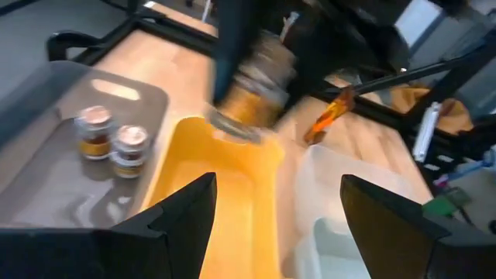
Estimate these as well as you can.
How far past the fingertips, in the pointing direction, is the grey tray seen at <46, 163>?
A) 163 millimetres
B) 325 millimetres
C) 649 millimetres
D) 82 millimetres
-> A
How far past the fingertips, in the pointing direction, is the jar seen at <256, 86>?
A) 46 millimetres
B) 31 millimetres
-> A
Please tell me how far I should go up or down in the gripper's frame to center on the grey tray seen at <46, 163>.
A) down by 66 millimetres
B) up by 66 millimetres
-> A
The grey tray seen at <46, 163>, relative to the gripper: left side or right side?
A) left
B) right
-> A
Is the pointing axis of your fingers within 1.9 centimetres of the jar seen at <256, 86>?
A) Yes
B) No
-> B
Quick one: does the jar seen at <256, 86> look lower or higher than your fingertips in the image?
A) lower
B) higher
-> B
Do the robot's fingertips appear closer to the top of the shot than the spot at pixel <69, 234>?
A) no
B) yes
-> B
